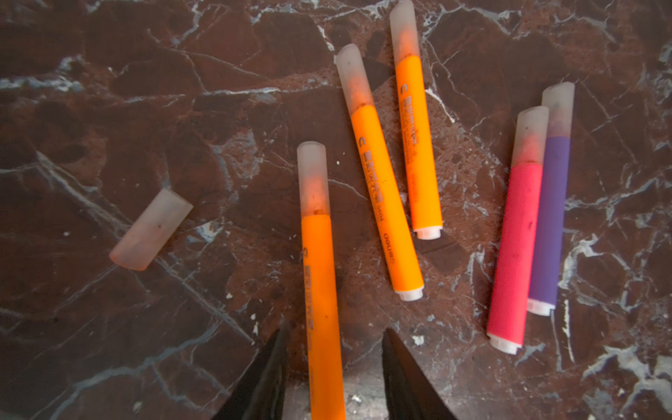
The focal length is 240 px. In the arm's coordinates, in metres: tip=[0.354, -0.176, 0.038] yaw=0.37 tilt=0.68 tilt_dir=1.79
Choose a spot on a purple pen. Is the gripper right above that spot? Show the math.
Purple pen: at (550, 218)
Spot straight below the gripper: (328, 333)
Error right in the picture ≈ 0.126 m
Error up in the picture ≈ 0.052 m
Picture right, in the arm's axes = (cos(yaw), sin(yaw)) = (cos(0.37), sin(0.37)) = (0.932, 0.362)
Picture up, in the arm's axes = (-sin(yaw), cos(yaw)) = (-0.362, 0.932)
Move = error right * picture right + error up * picture up = 0.126 * (0.932, 0.362) + 0.052 * (-0.362, 0.932) = (0.099, 0.094) m
Target = tip + move = (0.354, -0.176) + (0.099, 0.094) = (0.453, -0.082) m
Length of the move = sqrt(0.099^2 + 0.094^2) = 0.137 m
Lined up (within 0.02 m)? 0.137 >= 0.02, so no
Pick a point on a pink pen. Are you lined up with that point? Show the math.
Pink pen: at (516, 247)
Spot straight below the gripper: (328, 333)
Error right in the picture ≈ 0.103 m
Error up in the picture ≈ 0.037 m
Picture right, in the arm's axes = (cos(yaw), sin(yaw)) = (cos(0.37), sin(0.37)) = (0.932, 0.362)
Picture up, in the arm's axes = (-sin(yaw), cos(yaw)) = (-0.362, 0.932)
Move = error right * picture right + error up * picture up = 0.103 * (0.932, 0.362) + 0.037 * (-0.362, 0.932) = (0.083, 0.072) m
Target = tip + move = (0.354, -0.176) + (0.083, 0.072) = (0.437, -0.104) m
Length of the move = sqrt(0.083^2 + 0.072^2) = 0.110 m
Lined up (within 0.02 m)? 0.110 >= 0.02, so no
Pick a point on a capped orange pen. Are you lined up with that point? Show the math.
Capped orange pen: at (319, 291)
Spot straight below the gripper: (328, 333)
Error right in the picture ≈ -0.004 m
Error up in the picture ≈ 0.018 m
Picture right, in the arm's axes = (cos(yaw), sin(yaw)) = (cos(0.37), sin(0.37)) = (0.932, 0.362)
Picture up, in the arm's axes = (-sin(yaw), cos(yaw)) = (-0.362, 0.932)
Move = error right * picture right + error up * picture up = -0.004 * (0.932, 0.362) + 0.018 * (-0.362, 0.932) = (-0.010, 0.015) m
Target = tip + move = (0.354, -0.176) + (-0.010, 0.015) = (0.344, -0.161) m
Length of the move = sqrt((-0.010)^2 + 0.015^2) = 0.018 m
Lined up (within 0.02 m)? 0.018 < 0.02, so yes
